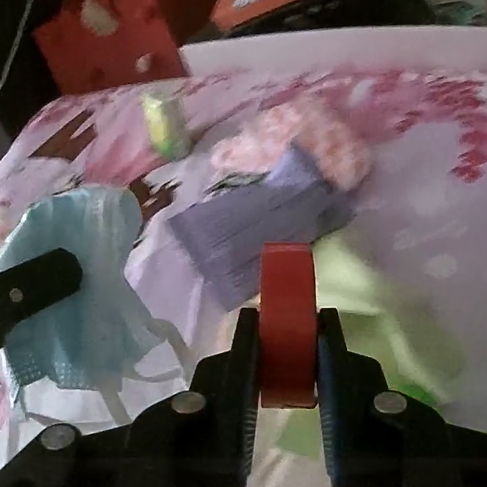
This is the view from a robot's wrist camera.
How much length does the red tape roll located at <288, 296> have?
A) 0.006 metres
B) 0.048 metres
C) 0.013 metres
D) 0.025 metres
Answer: B)
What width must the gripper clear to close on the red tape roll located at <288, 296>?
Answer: 0.015 metres
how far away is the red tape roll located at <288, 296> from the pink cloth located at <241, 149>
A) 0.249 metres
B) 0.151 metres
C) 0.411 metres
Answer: A)
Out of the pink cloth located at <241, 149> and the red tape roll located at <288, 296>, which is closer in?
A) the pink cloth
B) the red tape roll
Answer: B)
